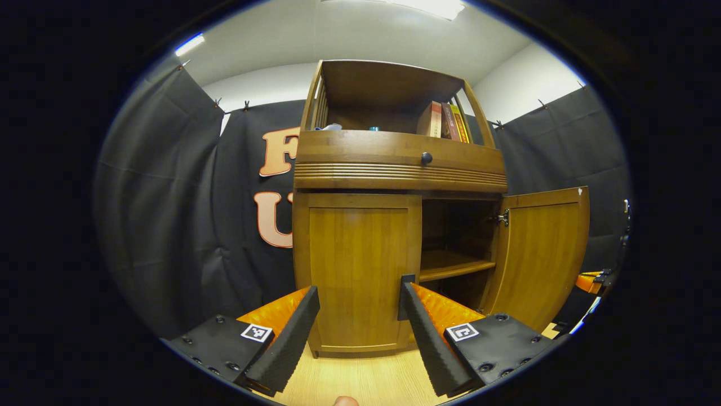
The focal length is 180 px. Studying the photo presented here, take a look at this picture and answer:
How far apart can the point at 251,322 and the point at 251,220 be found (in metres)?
0.94

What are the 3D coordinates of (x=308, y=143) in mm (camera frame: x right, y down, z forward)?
(-111, -158, 372)

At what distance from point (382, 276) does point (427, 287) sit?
52.4 centimetres

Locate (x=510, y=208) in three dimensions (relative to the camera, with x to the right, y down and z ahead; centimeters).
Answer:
(42.4, 1.0, 37.1)

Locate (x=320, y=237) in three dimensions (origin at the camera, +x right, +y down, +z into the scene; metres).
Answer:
(-0.079, 0.076, 0.365)

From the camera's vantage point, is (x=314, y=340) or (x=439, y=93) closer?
(x=314, y=340)

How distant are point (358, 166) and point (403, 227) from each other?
0.18m

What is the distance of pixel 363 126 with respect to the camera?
79.3 cm

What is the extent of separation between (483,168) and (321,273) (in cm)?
50.6

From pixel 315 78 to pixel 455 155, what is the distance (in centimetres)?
53.6

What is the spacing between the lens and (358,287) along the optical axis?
366mm

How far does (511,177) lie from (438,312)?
3.918 ft

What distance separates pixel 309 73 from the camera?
46.28 inches

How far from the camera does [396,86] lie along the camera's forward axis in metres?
0.62

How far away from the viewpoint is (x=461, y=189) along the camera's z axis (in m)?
0.38

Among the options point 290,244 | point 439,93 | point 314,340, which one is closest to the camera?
point 314,340

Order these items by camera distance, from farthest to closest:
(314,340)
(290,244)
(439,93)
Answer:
1. (290,244)
2. (439,93)
3. (314,340)

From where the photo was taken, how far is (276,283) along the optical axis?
0.86 m

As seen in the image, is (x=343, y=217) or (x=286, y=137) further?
(x=286, y=137)

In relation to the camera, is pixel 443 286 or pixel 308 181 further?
pixel 443 286

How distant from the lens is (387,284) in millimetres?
371

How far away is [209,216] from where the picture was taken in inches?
28.03

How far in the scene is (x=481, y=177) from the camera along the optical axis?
39.1 centimetres
